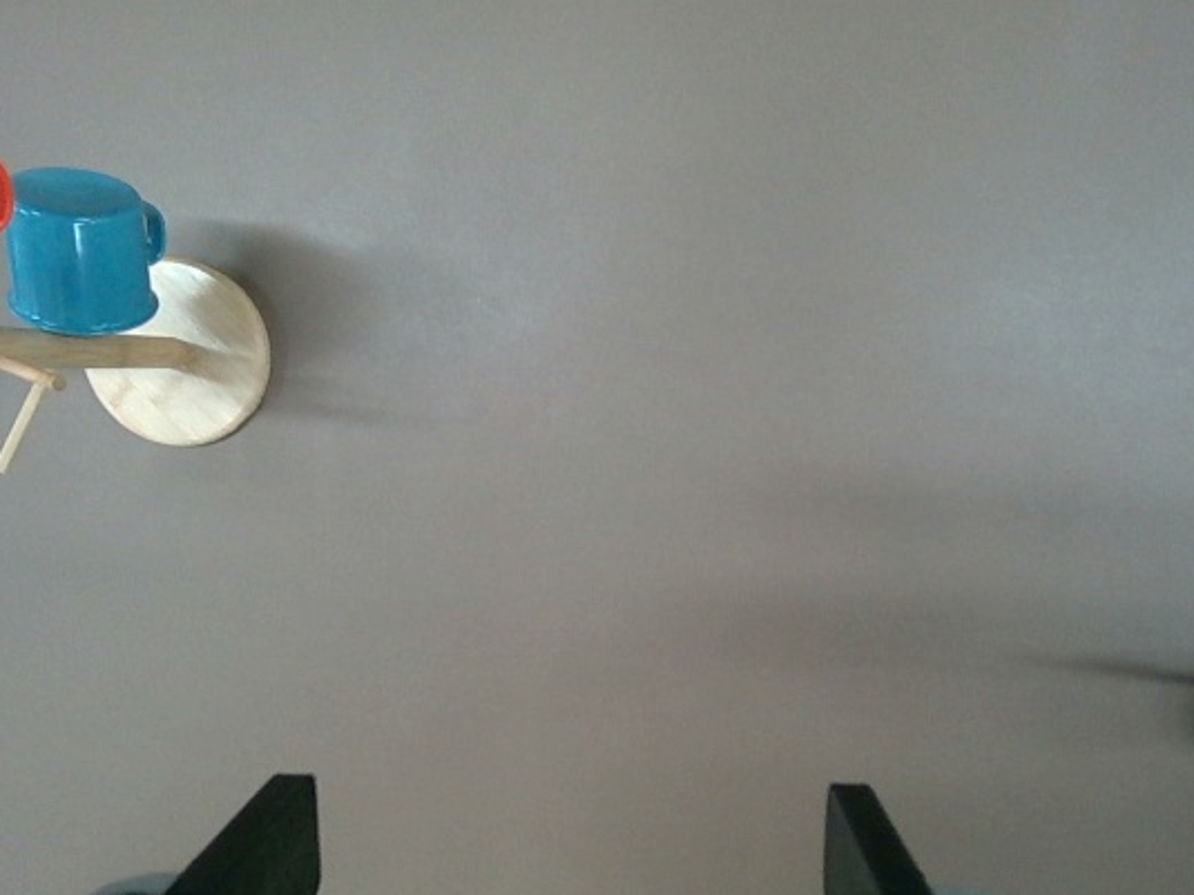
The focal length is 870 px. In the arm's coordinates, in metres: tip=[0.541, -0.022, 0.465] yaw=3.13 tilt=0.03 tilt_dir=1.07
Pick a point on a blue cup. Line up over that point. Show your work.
Blue cup: pixel (81, 237)
Spot straight below the gripper: (622, 518)
Error right in the picture ≈ -0.278 m
Error up in the picture ≈ 0.176 m
Picture right, in the arm's axes = (cos(yaw), sin(yaw)) = (cos(3.13), sin(3.13)) = (-1.000, 0.012)
Picture up, in the arm's axes = (-sin(yaw), cos(yaw)) = (-0.012, -1.000)
Move = error right * picture right + error up * picture up = -0.278 * (-1.000, 0.012) + 0.176 * (-0.012, -1.000) = (0.276, -0.179) m
Target = tip + move = (0.541, -0.022) + (0.276, -0.179) = (0.817, -0.201) m
Distance to move = sqrt(0.276^2 + (-0.179)^2) = 0.329 m
Lined up to begin with (within 0.02 m)? 0.329 >= 0.02, so no
